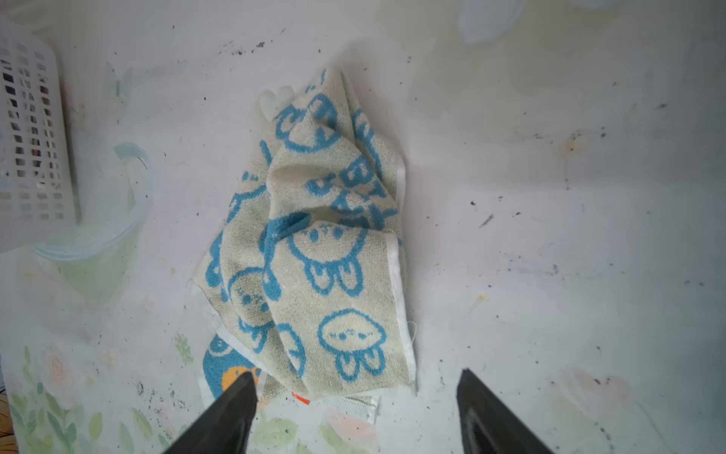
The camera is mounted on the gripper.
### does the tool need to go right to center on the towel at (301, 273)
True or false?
False.

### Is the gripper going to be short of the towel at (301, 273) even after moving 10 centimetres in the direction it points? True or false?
False.

